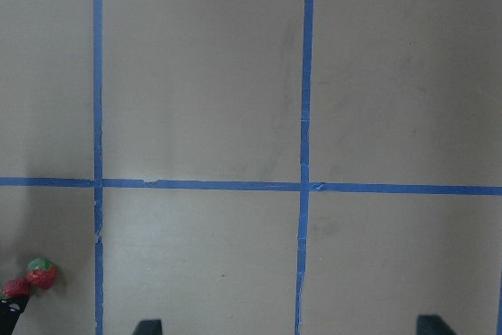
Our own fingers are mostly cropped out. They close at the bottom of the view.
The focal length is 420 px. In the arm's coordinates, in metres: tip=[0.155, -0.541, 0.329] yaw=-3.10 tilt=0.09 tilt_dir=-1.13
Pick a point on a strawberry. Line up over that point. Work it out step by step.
Strawberry: pixel (41, 269)
Spot straight below the gripper: (279, 221)
Offset right in the image ≈ -0.273 m
Offset up in the image ≈ -0.050 m
Image right, in the arm's axes = (cos(yaw), sin(yaw)) = (cos(-3.10), sin(-3.10)) = (-0.999, -0.042)
Image up, in the arm's axes = (-sin(yaw), cos(yaw)) = (0.042, -0.999)
Move = offset right × image right + offset up × image up = -0.273 × (-0.999, -0.042) + (-0.050) × (0.042, -0.999) = (0.271, 0.061) m
New position = tip + move = (0.155, -0.541) + (0.271, 0.061) = (0.426, -0.480) m
Distance to move = √(0.271² + 0.061²) = 0.278 m
Lined up before moving (within 0.02 m)? 0.278 ≥ 0.02, so no
